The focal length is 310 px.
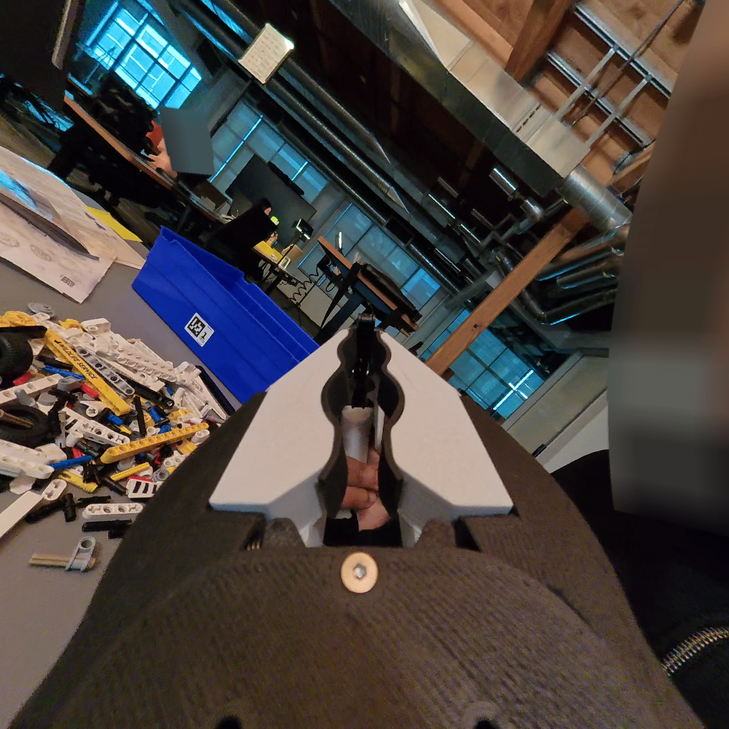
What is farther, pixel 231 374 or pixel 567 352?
pixel 567 352

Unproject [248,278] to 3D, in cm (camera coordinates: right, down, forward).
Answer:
(-163.9, -121.0, 432.3)

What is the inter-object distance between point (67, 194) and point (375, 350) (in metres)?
0.759

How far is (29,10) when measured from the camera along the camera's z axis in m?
0.283

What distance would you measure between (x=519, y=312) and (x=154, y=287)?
4.381 m

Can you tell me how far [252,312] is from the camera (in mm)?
626

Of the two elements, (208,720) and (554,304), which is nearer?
(208,720)

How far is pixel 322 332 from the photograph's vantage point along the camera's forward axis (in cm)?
178.2

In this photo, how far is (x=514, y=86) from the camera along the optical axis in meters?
2.167

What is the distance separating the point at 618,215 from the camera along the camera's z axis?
2187mm

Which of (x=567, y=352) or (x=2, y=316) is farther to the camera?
(x=567, y=352)

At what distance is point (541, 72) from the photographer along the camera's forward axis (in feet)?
8.377

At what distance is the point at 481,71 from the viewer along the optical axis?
2171 mm

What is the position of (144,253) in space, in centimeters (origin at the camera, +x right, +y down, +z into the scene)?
(-44.1, -22.2, 61.2)

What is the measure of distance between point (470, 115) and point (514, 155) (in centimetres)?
45.5

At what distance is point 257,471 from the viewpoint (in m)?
0.071

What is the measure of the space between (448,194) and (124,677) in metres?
5.112

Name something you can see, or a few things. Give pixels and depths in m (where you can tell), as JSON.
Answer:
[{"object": "thin black plastic strip", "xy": [363, 355]}, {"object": "blue plastic bin", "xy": [221, 315], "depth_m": 0.421}]
